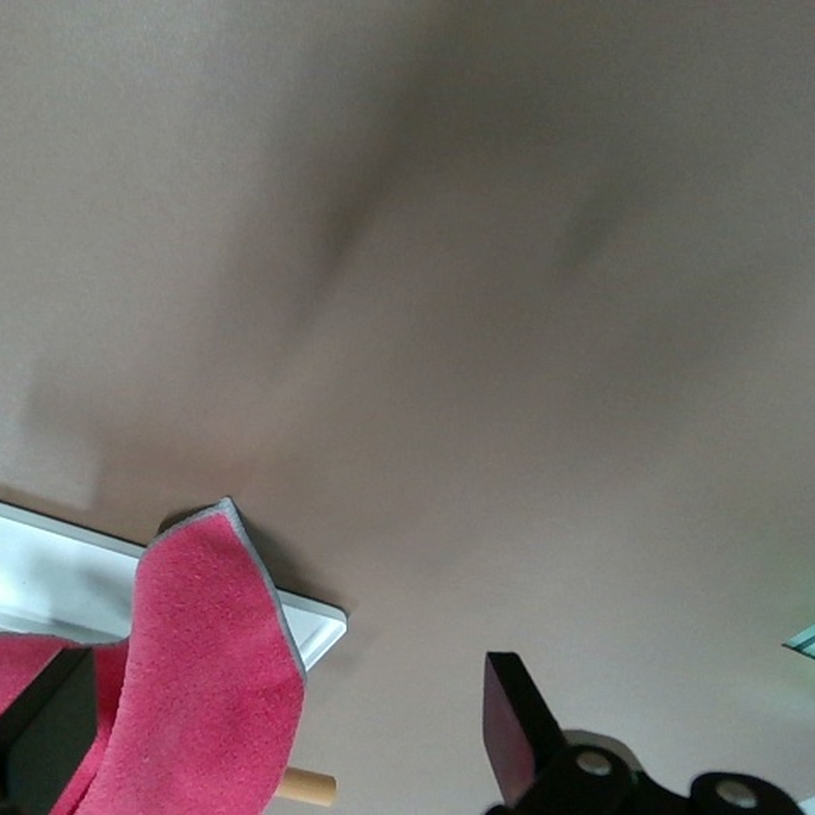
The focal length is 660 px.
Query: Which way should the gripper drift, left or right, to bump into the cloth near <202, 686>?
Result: Left
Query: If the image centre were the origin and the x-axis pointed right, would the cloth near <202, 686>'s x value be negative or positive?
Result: Negative
